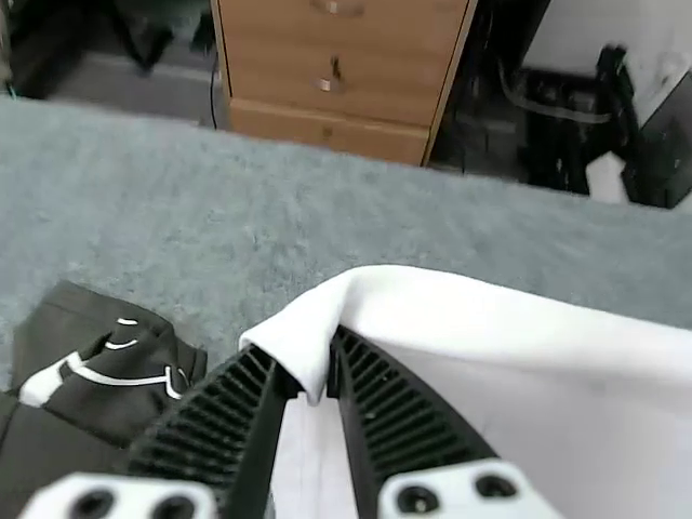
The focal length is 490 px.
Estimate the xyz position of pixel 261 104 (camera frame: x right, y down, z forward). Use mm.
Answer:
(-141, -292, 962)

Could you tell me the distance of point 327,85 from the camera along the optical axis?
0.879 meters

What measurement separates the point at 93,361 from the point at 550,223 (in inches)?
12.51

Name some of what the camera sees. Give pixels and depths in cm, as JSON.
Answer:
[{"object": "dark shirt", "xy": [92, 372], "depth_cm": 28.6}]

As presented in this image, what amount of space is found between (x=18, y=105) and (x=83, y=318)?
24.3 centimetres

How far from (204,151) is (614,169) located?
2.769 ft

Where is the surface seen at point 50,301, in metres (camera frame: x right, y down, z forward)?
(-0.186, 0.031, 0.325)

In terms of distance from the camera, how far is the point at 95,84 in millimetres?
1383

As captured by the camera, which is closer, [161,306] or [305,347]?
[305,347]

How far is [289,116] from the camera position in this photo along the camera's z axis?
0.969m

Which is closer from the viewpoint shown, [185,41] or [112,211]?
[112,211]

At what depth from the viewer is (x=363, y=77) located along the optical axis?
848 millimetres

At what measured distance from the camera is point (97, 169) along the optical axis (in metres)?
0.394

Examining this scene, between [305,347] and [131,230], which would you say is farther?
[131,230]

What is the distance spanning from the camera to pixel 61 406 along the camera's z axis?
0.912ft

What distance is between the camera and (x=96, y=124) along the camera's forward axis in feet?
1.378

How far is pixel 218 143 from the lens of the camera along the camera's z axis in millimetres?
407

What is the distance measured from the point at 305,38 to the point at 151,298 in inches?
24.46
